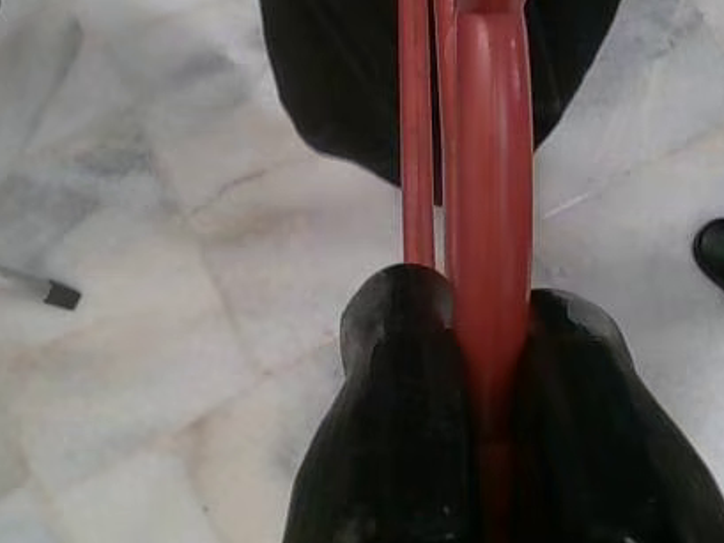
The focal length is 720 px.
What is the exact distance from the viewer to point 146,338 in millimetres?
787

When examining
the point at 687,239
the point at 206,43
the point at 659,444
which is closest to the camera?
the point at 659,444

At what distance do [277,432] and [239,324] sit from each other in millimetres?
118

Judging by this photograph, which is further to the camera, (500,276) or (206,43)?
(206,43)

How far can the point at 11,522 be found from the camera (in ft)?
2.611

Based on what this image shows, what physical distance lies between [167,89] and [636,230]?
536 mm

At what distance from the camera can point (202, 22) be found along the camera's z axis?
82.6cm

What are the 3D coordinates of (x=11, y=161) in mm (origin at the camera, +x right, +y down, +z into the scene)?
(-404, -128, 851)

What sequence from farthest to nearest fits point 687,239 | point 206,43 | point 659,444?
point 206,43 > point 687,239 > point 659,444

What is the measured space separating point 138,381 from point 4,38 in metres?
0.453

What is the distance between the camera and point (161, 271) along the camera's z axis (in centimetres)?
79.2

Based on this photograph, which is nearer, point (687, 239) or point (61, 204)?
point (687, 239)

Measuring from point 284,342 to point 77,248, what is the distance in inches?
10.31

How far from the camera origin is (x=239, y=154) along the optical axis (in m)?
0.792

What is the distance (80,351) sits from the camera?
2.626ft

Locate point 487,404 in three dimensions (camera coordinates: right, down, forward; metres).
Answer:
(0.014, 0.014, 0.078)

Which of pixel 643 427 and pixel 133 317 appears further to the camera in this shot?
pixel 133 317

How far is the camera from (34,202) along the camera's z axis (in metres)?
0.837

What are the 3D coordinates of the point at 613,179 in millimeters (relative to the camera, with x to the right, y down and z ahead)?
(255, -93, 706)

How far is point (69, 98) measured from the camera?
846 mm

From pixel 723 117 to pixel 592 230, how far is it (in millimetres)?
177

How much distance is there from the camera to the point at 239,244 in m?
0.779

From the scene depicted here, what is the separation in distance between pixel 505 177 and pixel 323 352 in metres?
0.684
